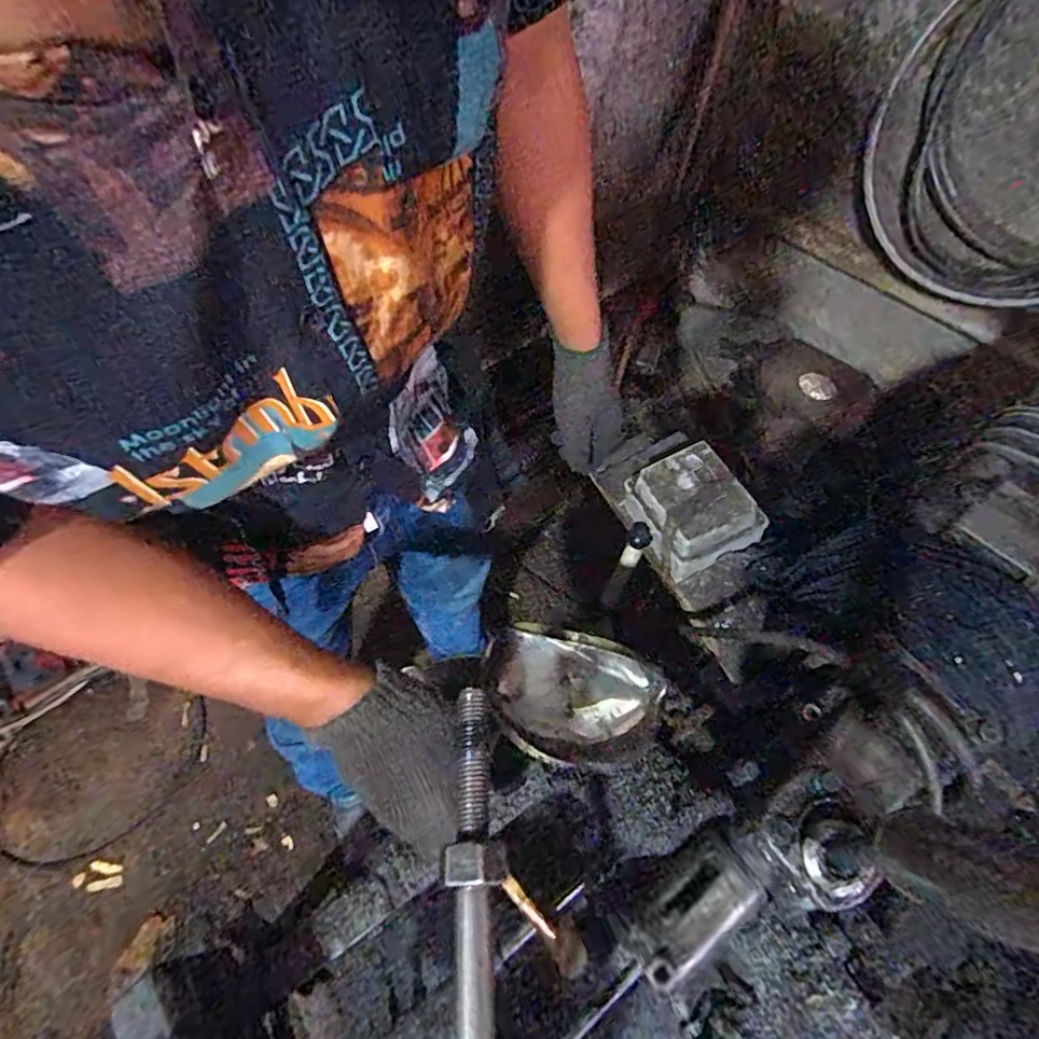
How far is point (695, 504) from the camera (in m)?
0.624
